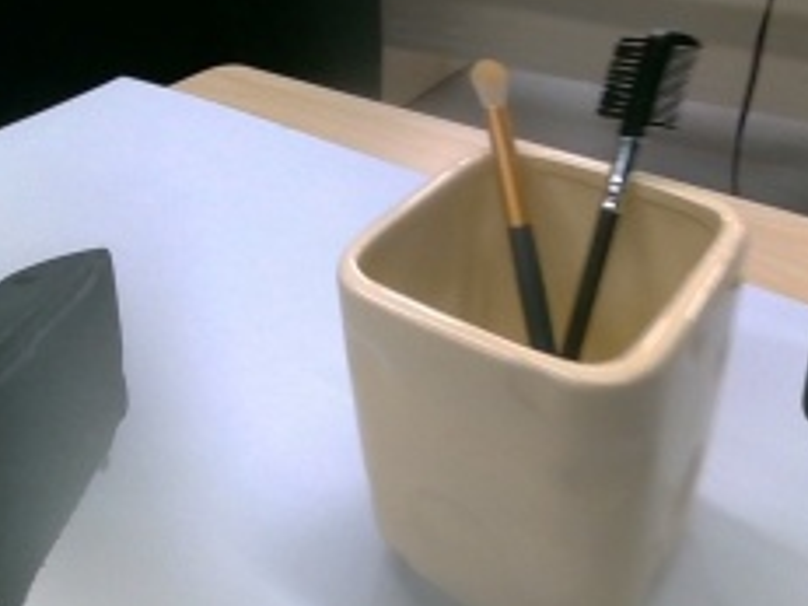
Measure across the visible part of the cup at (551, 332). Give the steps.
Physical size: about 13.1 cm
Edges: (416, 568), (642, 177)
Size in pixels = sqrt((642 - 416)^2 + (568 - 177)^2) = 452 px
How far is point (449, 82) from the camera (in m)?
2.16
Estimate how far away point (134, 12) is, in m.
1.24
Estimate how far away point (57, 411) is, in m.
0.07
